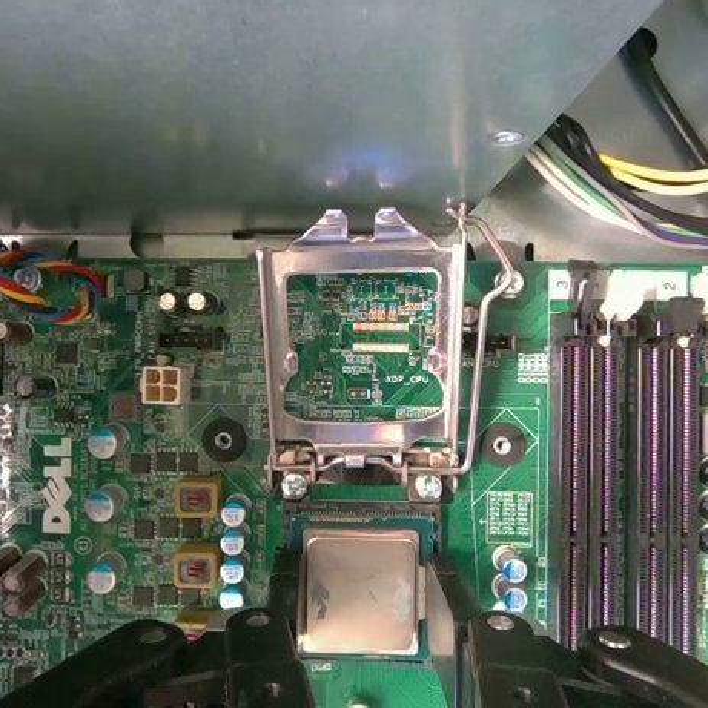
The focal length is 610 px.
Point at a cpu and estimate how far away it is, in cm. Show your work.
Location: (360, 584)
Edges: (361, 530), (361, 655)
Span in pixels = 655 - 530 = 125 px
Real span ≈ 3.3 cm
Depth = focal length · real span / span in pixels = 610 · 3.3 / 125 = 16.1 cm
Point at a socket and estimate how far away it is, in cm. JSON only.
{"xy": [357, 513], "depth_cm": 15.9}
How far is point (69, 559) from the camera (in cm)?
16.5
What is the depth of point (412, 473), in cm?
16.0
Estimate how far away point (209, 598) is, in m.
0.161
